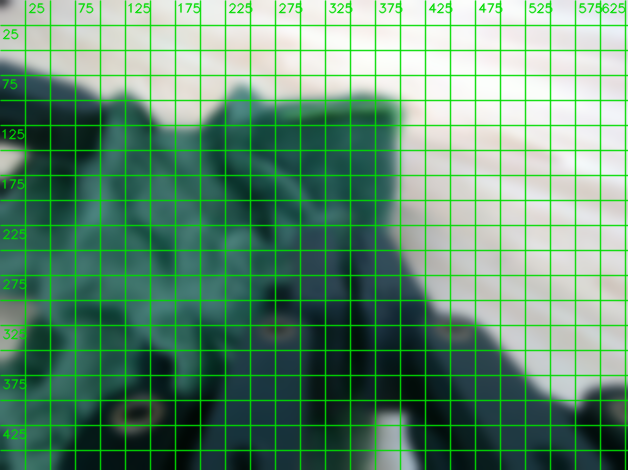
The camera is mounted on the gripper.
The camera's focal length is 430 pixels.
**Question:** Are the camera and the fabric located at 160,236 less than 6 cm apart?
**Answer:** no

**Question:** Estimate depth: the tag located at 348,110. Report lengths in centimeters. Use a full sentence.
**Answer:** The scene depth at the tag located at 348,110 is 14.0 cm.

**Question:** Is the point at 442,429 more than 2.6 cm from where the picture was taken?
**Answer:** yes

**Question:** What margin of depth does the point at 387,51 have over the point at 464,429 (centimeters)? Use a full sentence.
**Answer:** Subtracting the depth of the point at 464,429 from that of the point at 387,51 gives 21.3 cm.

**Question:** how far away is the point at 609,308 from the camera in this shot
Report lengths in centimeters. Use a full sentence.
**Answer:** From the lens, the point at 609,308 is about 16.0 cm away.

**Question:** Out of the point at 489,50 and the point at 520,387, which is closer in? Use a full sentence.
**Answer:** Of the point at 489,50 and the point at 520,387, the one in front from the camera's view is the point at 520,387.

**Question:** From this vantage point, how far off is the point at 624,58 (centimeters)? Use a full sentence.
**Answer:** The camera sees the point at 624,58 at a depth of 23.3 cm.

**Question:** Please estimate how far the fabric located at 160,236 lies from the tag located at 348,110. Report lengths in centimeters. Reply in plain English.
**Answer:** Straight-line distance, the fabric located at 160,236 to the tag located at 348,110: 7.5 cm.

